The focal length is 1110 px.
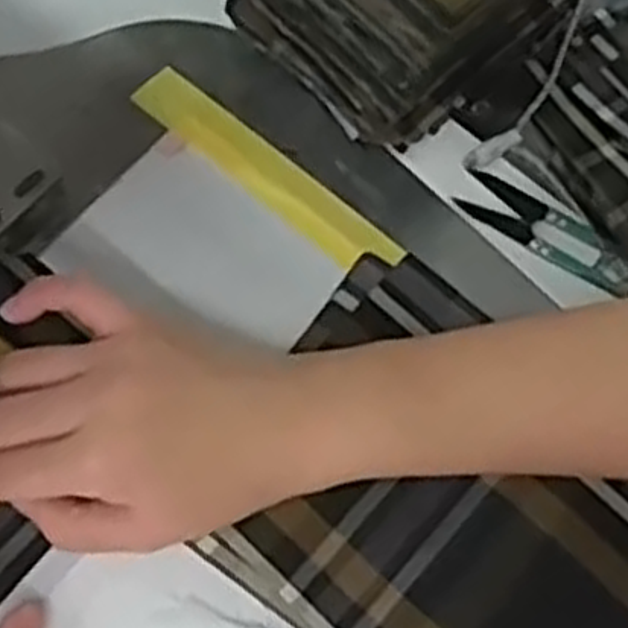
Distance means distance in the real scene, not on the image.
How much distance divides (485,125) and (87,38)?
18.9 centimetres

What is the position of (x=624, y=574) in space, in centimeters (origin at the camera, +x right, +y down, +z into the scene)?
(11.8, 9.8, 44.0)

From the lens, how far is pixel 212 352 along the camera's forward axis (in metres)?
0.417

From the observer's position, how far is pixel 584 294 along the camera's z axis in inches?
18.86

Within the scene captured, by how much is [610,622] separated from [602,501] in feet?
0.147

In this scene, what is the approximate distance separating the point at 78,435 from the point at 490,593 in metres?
0.166

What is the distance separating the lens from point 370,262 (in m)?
0.475

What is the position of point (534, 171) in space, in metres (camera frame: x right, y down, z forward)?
(0.099, -0.065, 0.498)

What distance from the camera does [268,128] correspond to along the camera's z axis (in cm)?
49.8

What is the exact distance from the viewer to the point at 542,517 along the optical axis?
444mm

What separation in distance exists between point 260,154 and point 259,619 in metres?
0.192

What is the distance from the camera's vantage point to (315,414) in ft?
1.349

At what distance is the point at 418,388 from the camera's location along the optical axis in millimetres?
415

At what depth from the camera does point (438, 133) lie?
19.69 inches

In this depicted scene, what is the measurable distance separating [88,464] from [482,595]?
156mm

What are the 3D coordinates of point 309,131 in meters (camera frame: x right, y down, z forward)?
(-0.002, -0.082, 0.493)

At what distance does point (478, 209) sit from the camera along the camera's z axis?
0.488 m

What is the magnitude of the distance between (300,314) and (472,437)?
0.311ft
